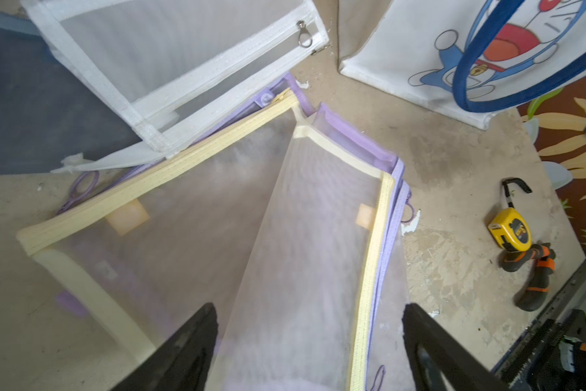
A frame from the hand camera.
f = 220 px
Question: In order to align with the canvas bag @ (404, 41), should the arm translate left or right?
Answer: right

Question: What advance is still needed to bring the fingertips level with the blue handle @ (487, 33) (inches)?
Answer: 7.2 in

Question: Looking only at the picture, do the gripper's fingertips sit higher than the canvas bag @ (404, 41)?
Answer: no

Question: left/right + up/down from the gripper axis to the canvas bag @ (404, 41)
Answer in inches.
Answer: 4.3 in to the right, 4.8 in up

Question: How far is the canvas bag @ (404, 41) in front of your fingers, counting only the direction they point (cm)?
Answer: 24.2 cm

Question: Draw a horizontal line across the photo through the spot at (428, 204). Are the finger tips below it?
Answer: yes

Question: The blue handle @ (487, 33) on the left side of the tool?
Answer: no

